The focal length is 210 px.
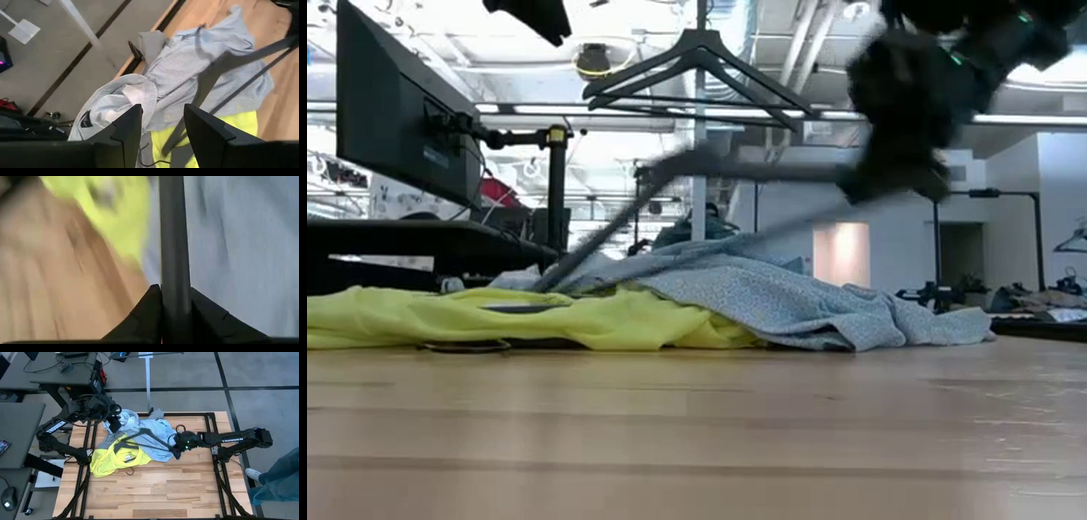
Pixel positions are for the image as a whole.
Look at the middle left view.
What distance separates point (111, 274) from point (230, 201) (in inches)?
7.70

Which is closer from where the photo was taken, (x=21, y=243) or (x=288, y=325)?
(x=288, y=325)

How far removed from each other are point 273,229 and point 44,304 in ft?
1.176

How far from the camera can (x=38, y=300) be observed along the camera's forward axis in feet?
1.217

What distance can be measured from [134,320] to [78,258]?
322 millimetres

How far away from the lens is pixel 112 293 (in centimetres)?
30.3

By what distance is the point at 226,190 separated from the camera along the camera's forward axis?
211 mm

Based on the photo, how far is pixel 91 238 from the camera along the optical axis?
0.368 meters

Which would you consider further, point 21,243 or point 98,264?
point 21,243

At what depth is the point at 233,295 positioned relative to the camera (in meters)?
0.192

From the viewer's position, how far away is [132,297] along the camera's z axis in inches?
11.29

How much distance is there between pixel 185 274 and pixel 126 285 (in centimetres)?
22.1

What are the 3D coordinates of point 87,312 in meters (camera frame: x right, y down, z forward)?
(-0.093, 0.078, 0.311)

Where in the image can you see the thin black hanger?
(170,222)

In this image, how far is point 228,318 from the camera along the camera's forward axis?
0.070m

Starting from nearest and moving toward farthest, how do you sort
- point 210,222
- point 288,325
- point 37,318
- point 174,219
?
1. point 174,219
2. point 288,325
3. point 210,222
4. point 37,318

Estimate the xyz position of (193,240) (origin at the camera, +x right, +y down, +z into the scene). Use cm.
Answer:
(4.6, -2.0, 21.2)

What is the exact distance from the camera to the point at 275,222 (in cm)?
19.4
